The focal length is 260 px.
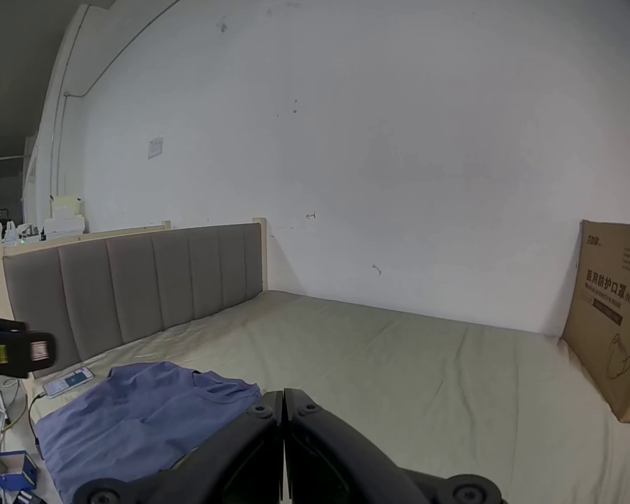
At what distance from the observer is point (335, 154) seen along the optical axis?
116.4cm

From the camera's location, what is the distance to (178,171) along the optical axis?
1648 millimetres

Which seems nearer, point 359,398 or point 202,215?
point 359,398

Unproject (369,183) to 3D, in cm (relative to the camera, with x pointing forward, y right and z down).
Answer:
(110.7, 24.2, -30.1)

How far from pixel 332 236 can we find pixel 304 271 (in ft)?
0.763

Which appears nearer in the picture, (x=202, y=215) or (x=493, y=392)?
(x=493, y=392)

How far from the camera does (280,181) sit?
1305 mm

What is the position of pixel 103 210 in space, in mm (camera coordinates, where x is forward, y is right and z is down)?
(2223, -2323, -543)

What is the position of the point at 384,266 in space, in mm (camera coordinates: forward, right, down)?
(1113, 307, 62)

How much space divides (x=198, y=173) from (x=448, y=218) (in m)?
1.488

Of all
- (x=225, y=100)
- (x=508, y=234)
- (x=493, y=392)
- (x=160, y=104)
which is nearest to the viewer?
(x=493, y=392)

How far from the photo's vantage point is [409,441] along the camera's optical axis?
393 mm

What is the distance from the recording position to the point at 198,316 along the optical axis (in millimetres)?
909

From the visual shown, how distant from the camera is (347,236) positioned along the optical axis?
1.180 m

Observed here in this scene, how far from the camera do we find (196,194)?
158.5cm

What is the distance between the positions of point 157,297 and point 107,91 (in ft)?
10.732

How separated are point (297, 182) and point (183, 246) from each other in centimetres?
65.3

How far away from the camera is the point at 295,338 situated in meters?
0.859

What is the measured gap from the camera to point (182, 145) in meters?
1.609

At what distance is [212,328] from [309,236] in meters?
0.630

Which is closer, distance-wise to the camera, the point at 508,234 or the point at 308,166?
the point at 508,234

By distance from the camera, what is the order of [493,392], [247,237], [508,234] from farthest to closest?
[247,237], [508,234], [493,392]

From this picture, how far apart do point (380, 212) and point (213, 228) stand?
70.2cm
